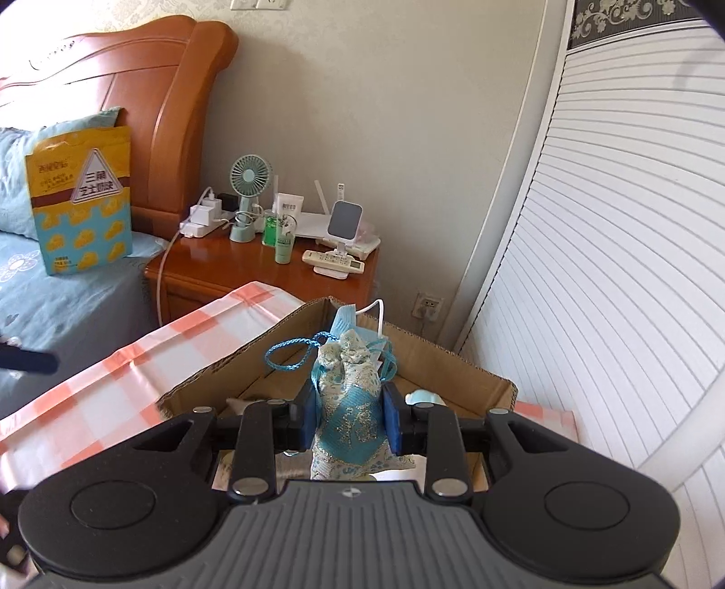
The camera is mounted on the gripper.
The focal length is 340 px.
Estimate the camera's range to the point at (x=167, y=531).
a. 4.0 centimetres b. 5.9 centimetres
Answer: a. 4.0 centimetres
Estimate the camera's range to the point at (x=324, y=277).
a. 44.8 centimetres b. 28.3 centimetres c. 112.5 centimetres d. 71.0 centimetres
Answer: d. 71.0 centimetres
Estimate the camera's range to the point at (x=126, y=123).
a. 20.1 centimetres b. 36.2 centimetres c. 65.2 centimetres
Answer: c. 65.2 centimetres
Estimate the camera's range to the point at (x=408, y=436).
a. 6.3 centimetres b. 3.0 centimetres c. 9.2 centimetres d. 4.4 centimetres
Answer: c. 9.2 centimetres
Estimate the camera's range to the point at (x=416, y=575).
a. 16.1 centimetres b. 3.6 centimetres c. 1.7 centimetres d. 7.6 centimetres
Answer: b. 3.6 centimetres
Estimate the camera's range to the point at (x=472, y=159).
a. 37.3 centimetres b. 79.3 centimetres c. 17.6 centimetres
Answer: b. 79.3 centimetres
